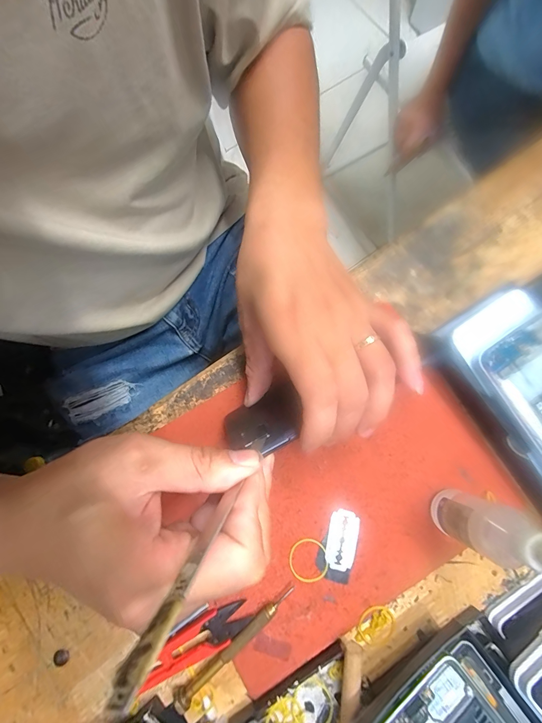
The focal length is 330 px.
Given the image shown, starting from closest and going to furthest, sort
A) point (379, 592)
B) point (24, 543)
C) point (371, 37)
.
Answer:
point (24, 543)
point (379, 592)
point (371, 37)

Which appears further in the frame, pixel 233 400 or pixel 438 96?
pixel 438 96

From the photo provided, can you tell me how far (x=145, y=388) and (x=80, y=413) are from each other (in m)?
0.088

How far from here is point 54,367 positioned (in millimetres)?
457

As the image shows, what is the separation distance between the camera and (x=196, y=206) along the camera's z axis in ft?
1.188

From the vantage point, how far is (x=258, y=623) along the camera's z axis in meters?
0.234

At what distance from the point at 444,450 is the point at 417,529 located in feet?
0.212

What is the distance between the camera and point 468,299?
0.290 metres

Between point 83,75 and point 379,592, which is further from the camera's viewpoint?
point 379,592

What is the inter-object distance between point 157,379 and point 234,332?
12.3 cm

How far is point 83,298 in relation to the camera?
31.1 cm

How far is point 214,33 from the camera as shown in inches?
9.29

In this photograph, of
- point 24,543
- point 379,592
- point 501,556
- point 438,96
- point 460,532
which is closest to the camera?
point 24,543

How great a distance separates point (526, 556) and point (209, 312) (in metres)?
0.372

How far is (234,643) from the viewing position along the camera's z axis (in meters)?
0.233

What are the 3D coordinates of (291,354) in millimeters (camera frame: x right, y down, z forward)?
(11, -4, 181)

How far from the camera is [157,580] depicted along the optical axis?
0.122 metres

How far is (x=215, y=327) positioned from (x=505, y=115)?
59.0cm

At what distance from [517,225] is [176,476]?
0.363m

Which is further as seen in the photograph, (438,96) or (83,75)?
(438,96)

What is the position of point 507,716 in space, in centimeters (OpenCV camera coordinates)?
(14.2, 21.2, 19.8)

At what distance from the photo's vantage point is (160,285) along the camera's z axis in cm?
35.8

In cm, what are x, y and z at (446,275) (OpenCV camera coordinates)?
(15.8, -7.8, 29.7)
